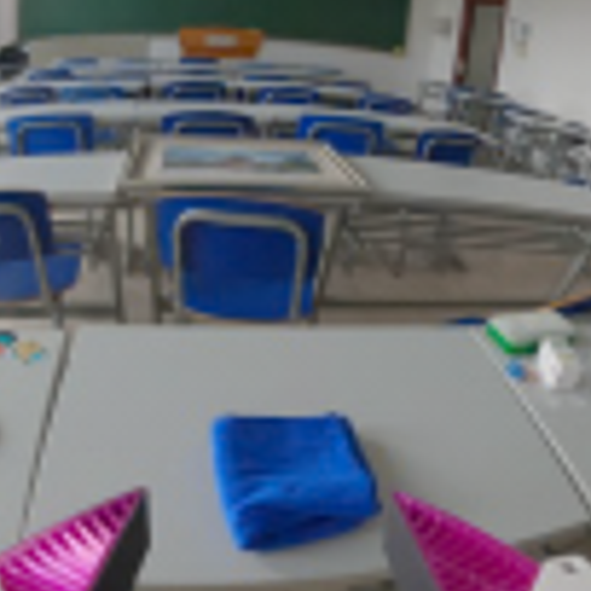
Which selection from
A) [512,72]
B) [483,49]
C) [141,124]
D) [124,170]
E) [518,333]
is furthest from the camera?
[483,49]

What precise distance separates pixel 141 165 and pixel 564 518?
4.240 ft

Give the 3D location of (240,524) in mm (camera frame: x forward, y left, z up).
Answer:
(412, 47, -200)

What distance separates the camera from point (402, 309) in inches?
82.36

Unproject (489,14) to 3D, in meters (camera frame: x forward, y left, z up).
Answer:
(5.595, -2.600, 3.711)

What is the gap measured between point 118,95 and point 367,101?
1524 millimetres

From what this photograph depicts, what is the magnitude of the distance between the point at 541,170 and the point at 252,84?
2993 millimetres

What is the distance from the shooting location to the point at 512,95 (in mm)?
5373

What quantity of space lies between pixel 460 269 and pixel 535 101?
3.449 meters

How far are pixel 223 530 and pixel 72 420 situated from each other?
221 millimetres

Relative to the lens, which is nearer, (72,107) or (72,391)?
(72,391)

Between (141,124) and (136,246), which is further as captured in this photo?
(136,246)

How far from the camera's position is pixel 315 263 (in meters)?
1.198

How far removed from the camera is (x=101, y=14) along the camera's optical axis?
18.849 feet

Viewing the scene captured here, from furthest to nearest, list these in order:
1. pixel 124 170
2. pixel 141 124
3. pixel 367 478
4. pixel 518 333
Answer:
pixel 141 124
pixel 124 170
pixel 518 333
pixel 367 478

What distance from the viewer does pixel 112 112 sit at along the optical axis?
210.5 centimetres

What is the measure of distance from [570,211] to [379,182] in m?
0.688

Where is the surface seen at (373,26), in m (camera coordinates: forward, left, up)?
(6.711, -1.193, 3.991)

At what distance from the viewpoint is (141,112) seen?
2107 mm

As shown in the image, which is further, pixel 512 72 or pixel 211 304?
pixel 512 72

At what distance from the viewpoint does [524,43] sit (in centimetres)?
501.9

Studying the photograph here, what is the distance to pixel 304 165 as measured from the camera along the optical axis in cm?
146.0

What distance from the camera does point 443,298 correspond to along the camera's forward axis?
250.4 cm
